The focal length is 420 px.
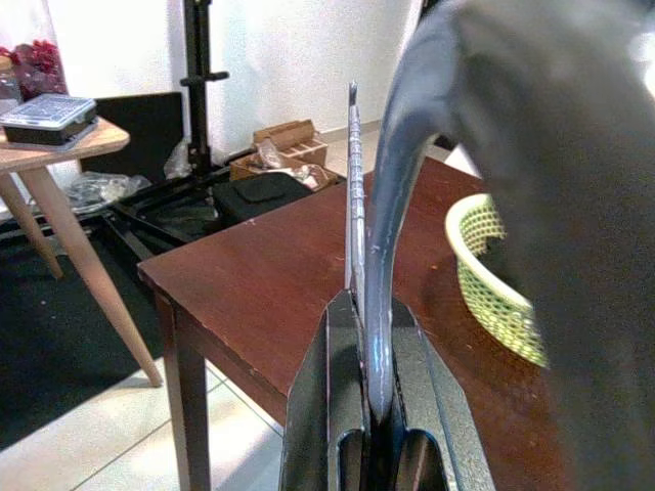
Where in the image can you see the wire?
(353, 195)

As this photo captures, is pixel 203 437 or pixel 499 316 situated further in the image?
pixel 203 437

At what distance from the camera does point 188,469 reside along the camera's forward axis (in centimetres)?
67.9

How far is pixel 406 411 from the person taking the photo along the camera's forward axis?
0.219ft

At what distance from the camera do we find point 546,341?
0.205 ft

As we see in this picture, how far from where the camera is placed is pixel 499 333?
41.0cm

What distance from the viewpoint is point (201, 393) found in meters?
0.607

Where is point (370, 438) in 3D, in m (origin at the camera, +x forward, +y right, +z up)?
(0.070, 0.007, -0.033)

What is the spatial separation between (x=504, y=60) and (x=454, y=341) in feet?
1.316

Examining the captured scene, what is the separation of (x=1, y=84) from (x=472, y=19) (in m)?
0.828

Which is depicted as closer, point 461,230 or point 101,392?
point 461,230

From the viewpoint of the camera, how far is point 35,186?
730 mm

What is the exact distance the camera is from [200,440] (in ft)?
2.180

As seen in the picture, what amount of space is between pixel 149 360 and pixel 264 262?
29.01 inches

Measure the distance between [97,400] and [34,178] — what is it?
0.613 meters

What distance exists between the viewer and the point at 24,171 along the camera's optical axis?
0.708 metres

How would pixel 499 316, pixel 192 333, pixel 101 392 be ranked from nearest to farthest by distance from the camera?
1. pixel 499 316
2. pixel 192 333
3. pixel 101 392

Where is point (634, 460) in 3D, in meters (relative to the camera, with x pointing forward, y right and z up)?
(0.063, 0.046, -0.033)
